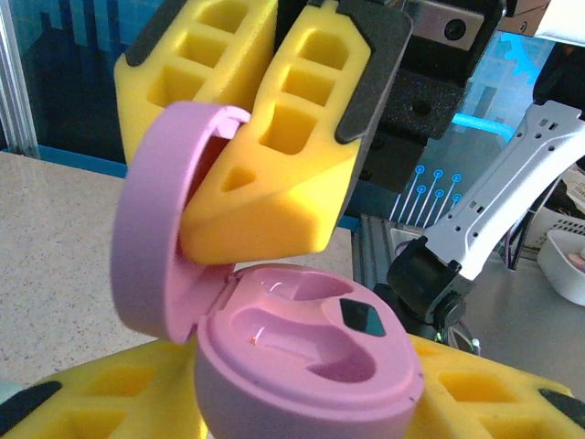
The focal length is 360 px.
the depth at pixel (249, 63)? Answer: The camera is 0.081 m from pixel (249, 63).
quick q: pixel (156, 114) under 0.13 m from the cam? Answer yes or no. Answer: yes
How far does the camera sit from pixel (277, 309)? Answer: Estimated at 0.069 m.
